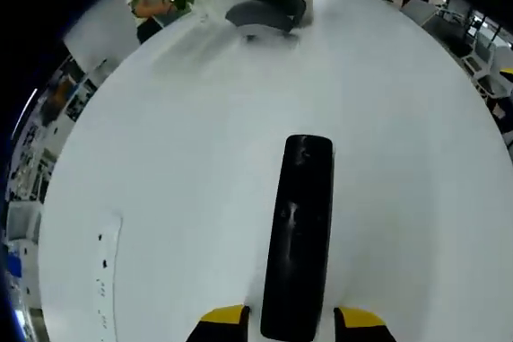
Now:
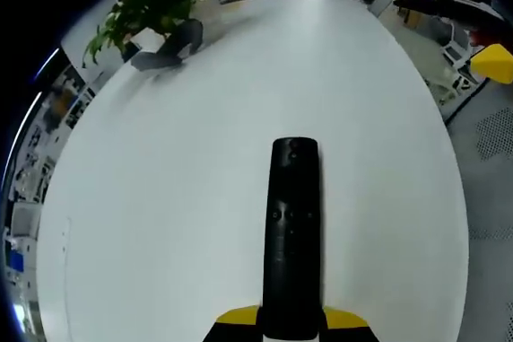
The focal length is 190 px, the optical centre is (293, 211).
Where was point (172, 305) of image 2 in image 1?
[421, 296]
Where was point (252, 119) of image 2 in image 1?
[433, 129]
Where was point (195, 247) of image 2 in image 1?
[438, 235]
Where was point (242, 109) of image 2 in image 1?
[421, 117]
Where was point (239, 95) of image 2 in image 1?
[409, 100]
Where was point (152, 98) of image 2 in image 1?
[272, 63]
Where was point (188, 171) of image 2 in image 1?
[410, 165]
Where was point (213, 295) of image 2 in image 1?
[451, 271]
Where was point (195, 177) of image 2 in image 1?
[418, 172]
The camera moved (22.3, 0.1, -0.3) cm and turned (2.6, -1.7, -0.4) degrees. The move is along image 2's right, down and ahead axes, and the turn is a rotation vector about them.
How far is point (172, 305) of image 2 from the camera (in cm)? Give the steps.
Match in image 1: (421, 296)
Lens distortion: too large to triangulate
Depth by eye ≈ 12.6 cm
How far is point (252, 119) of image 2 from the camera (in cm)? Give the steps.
Match in image 1: (433, 129)
Lens distortion: too large to triangulate
Depth by eye ≈ 17.5 cm
